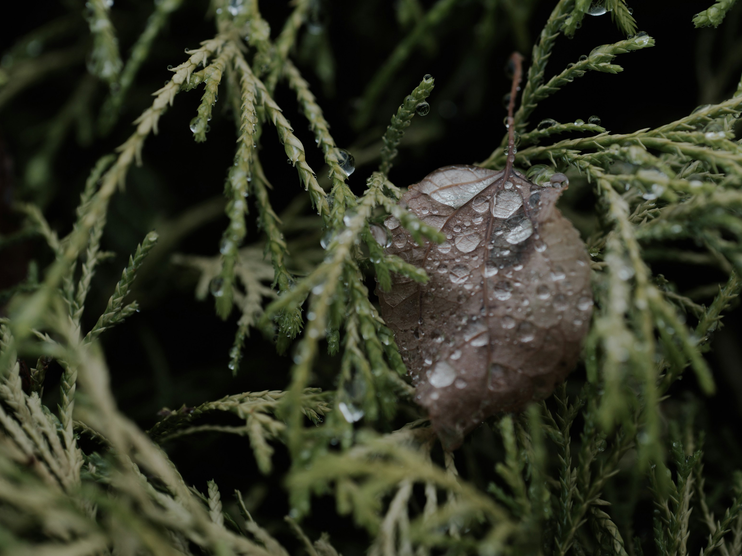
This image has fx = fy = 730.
**Question:** Give an estimate of the distance between the evergreen branch seen at 111,186 and the brown leaf seen at 487,296. (Unit: centimeters) Reply in plain English.
**Answer:** ~6.7 cm

**Question:** Give an estimate of the distance between the spot at 543,233 and the spot at 405,292. (Unit: centimeters) Reply in plain English.
**Answer:** ~2.8 cm

**Question:** Give an estimate of the distance between the spot at 529,253 and the spot at 561,341. (Unit: centimeters) Reply in plain English.
**Answer:** ~1.7 cm

**Question:** Let me know the depth of the brown leaf seen at 487,296. (Unit: centimeters) Reply in plain English.
**Answer:** I'd say 13.1 cm.

